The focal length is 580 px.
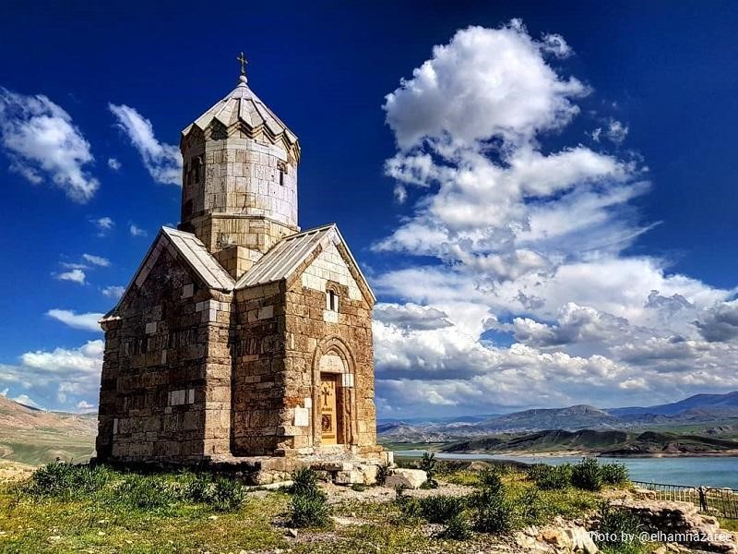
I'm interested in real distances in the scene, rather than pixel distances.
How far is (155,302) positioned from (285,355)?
204 inches

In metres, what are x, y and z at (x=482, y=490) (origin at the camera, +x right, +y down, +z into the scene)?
(2.38, 4.45, 12.11)

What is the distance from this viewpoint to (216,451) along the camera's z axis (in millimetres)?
14742

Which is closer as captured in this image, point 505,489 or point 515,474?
point 505,489

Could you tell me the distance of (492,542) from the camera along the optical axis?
28.1ft

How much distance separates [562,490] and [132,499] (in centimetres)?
965

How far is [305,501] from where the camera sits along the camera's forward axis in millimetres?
9492

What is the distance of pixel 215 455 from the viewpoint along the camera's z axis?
1451cm

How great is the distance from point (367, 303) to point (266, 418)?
4.96 meters

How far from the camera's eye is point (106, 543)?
7879mm

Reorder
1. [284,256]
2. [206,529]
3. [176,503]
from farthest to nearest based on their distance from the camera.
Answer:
[284,256]
[176,503]
[206,529]

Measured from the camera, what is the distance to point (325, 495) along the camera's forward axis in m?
10.9

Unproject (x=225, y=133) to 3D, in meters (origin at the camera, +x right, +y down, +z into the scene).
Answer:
(-4.61, -4.61, 18.67)

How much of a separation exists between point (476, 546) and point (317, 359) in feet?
25.9

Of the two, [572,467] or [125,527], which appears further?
[572,467]

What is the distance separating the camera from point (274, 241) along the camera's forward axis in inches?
725

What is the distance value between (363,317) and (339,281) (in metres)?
1.38

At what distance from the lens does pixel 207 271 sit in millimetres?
16438

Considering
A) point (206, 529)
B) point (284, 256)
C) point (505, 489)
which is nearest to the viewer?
point (206, 529)

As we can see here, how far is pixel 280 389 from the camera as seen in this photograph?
14438 millimetres

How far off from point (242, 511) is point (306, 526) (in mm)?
1591

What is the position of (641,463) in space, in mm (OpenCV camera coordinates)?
(29210, 19918, 62219)

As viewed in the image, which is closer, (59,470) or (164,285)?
(59,470)
